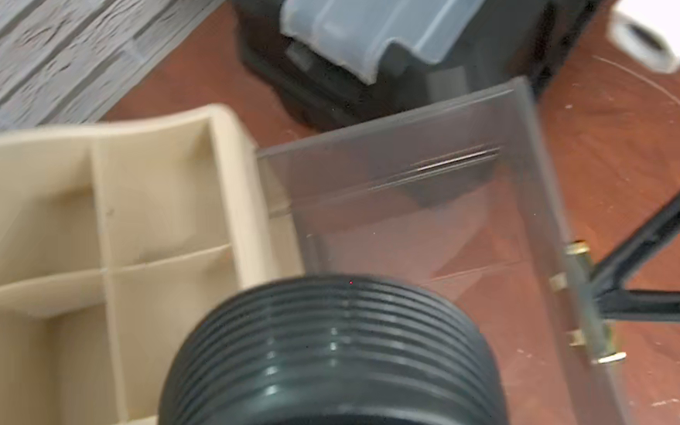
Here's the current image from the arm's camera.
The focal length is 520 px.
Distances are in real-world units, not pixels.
### dist the spot at pixel (478, 349) to the spot at pixel (291, 397)? Tell me briefly.
roughly 3.5 cm

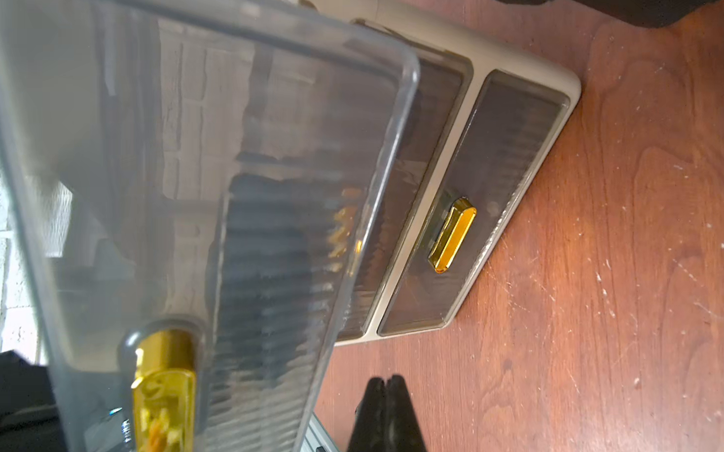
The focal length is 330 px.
### dist the spot at pixel (598, 31) to the spot at pixel (515, 290)? Tell me briefly.
roughly 15.6 cm

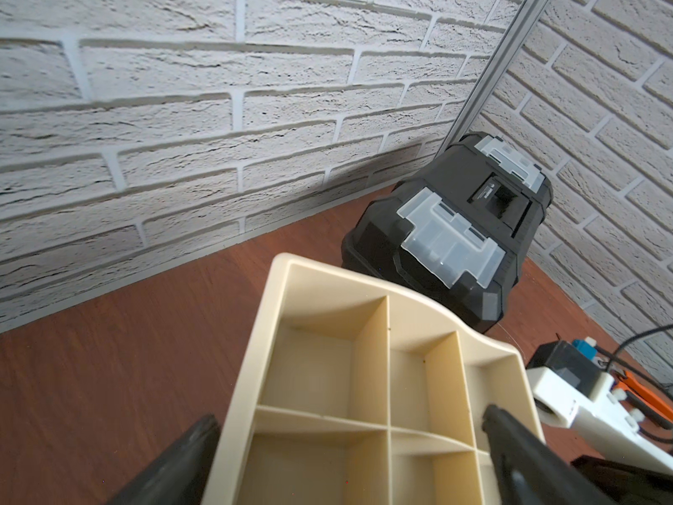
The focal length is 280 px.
### dist the spot at pixel (363, 28) to the spot at pixel (273, 111)? Tell me briefly.
roughly 15.5 cm

